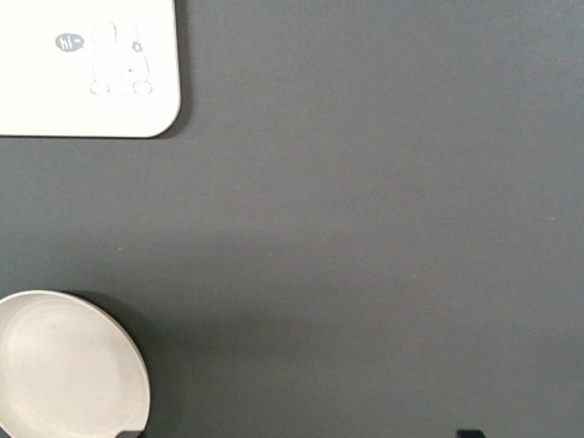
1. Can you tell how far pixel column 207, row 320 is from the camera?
51.5 centimeters.
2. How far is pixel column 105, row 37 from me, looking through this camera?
47.5 centimeters.
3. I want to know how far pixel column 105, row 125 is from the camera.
49.1 centimeters.
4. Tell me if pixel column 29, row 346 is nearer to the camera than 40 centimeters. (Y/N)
N.
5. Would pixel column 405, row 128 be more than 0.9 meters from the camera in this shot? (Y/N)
N.
